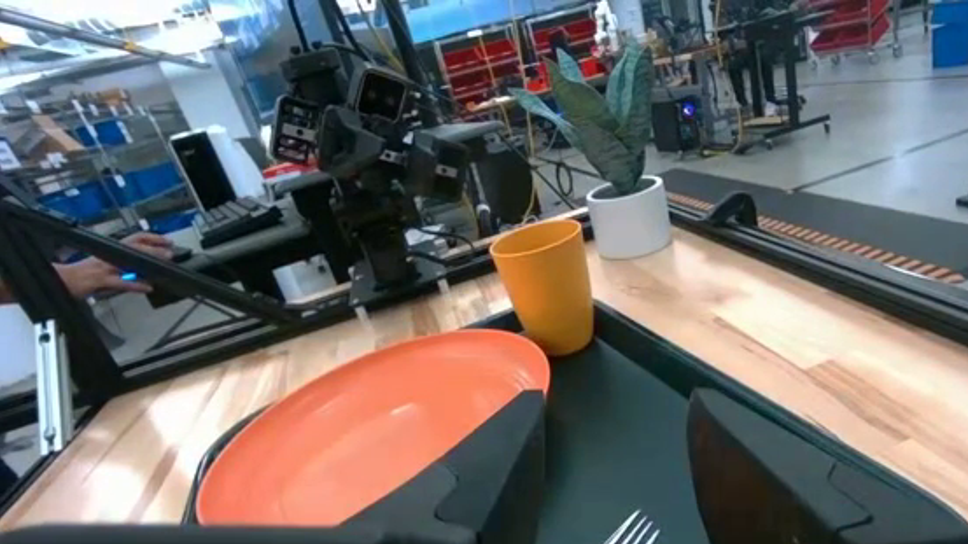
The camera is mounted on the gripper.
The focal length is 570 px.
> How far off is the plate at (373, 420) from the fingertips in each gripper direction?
7 in left, 7 in down, 12 in forward
